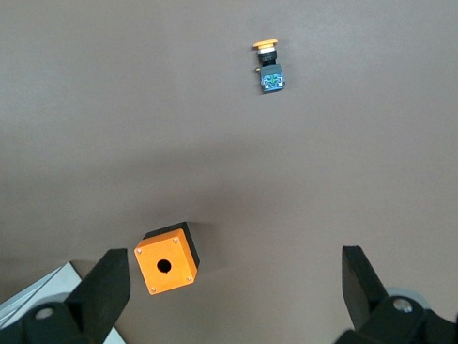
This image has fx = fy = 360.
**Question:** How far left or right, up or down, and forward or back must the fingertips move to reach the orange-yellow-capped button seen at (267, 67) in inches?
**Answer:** 1.1in to the right, then 3.8in up, then 15.9in forward.

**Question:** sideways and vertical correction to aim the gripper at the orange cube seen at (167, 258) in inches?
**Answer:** 4.9in to the left, then 7.4in down.

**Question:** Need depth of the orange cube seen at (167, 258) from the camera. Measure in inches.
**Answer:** 21.5in.

